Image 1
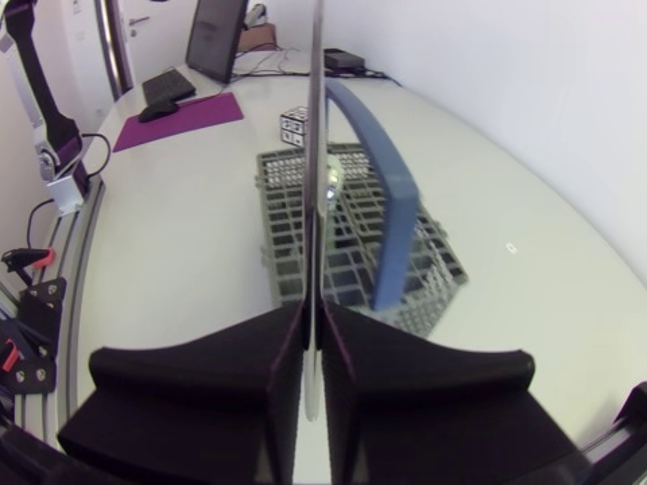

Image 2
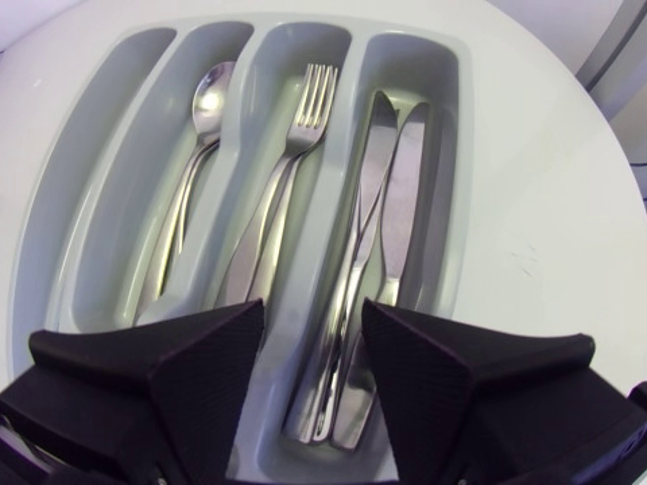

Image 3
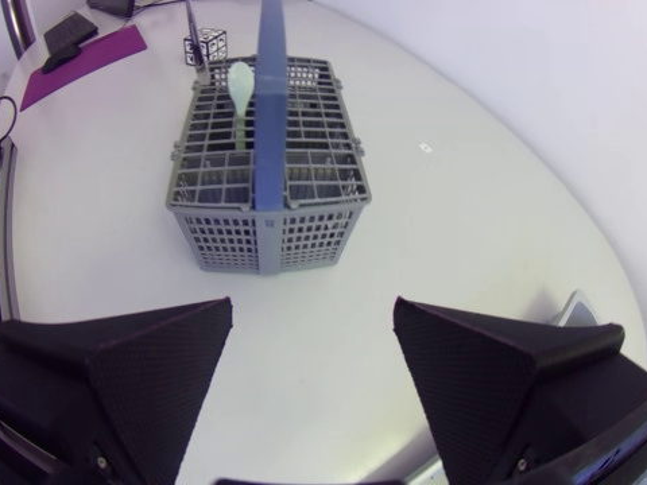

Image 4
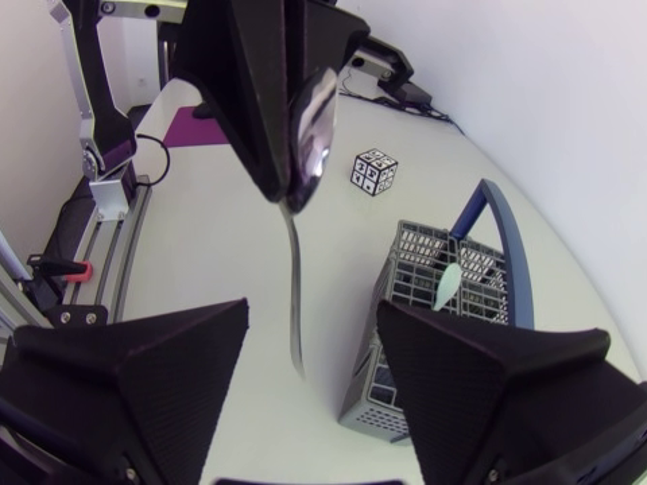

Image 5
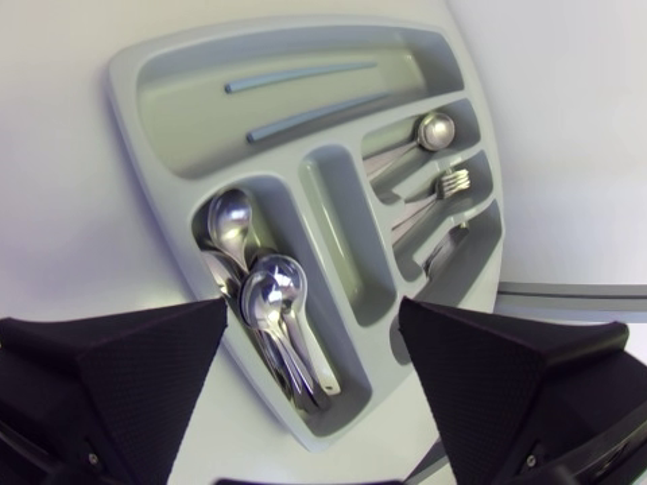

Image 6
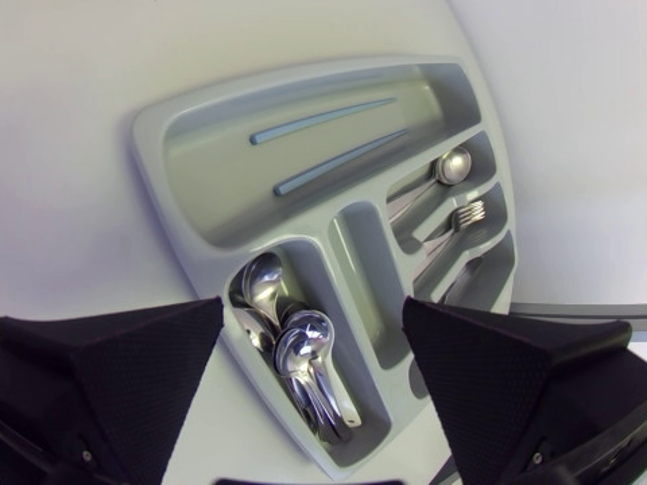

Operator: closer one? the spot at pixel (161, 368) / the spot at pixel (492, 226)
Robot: spot at pixel (161, 368)
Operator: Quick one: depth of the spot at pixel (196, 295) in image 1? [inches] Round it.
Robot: 14
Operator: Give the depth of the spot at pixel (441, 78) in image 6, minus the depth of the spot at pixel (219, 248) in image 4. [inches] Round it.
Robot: -5
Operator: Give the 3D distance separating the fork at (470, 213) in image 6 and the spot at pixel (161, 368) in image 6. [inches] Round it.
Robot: 14
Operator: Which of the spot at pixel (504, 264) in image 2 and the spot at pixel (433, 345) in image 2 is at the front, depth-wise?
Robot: spot at pixel (433, 345) in image 2
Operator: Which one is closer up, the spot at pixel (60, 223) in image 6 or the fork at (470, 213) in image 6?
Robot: spot at pixel (60, 223) in image 6
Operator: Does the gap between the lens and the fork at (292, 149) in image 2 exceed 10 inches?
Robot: No.
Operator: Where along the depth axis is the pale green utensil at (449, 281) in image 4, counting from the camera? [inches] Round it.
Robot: 10
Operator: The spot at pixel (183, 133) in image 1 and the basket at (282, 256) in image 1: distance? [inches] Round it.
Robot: 23
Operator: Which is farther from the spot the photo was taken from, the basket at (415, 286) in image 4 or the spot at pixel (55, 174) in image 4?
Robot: spot at pixel (55, 174) in image 4
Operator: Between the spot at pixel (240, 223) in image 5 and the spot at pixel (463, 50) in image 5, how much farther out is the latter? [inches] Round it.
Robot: 12
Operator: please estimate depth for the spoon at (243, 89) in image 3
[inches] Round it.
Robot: 9
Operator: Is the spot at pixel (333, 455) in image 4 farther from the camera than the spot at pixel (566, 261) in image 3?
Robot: No.
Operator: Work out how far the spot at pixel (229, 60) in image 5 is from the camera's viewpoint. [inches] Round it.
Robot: 7
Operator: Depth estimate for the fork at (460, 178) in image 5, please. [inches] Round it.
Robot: 14
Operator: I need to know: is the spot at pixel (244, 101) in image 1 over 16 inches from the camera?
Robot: Yes.
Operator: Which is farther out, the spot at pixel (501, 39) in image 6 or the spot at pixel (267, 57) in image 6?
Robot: spot at pixel (501, 39) in image 6
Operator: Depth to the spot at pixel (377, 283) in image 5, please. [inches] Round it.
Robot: 9
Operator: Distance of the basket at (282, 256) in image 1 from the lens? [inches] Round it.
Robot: 9
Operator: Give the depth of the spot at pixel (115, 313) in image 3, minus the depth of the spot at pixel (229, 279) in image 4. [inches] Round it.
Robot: -6
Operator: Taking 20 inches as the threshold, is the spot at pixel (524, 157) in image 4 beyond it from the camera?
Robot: Yes.
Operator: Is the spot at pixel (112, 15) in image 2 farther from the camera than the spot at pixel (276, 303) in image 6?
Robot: Yes.
